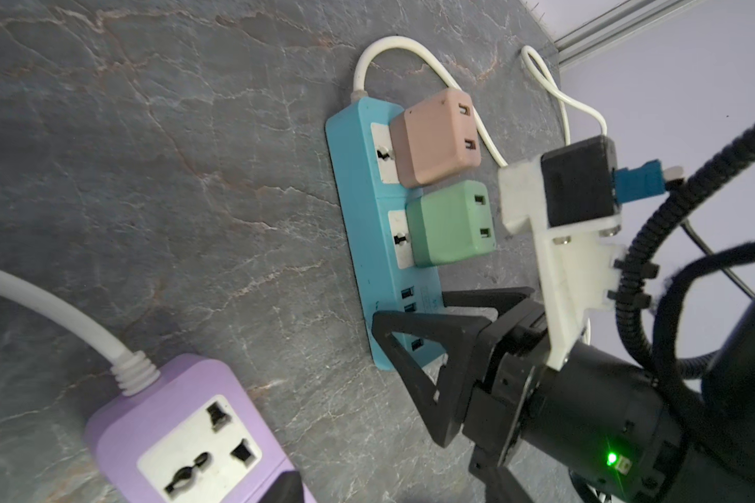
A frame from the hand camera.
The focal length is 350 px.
From the camera's view, compared with the green plug, is the purple socket strip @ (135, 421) right or left?

left

As seen in the frame, should the purple socket strip be carried up or down to reach the green plug?

up

With respect to the purple socket strip, where is the green plug in depth from the camera: farther or closer?

farther

